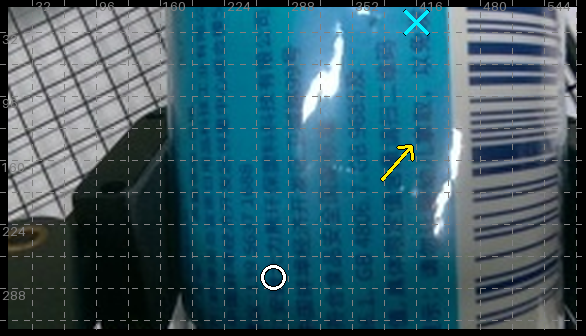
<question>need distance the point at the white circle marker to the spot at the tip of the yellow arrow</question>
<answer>2.4 cm</answer>
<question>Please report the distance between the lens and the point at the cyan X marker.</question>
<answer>6.2 cm</answer>
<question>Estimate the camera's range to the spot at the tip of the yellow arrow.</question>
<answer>6.3 cm</answer>
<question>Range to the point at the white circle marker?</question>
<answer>6.7 cm</answer>
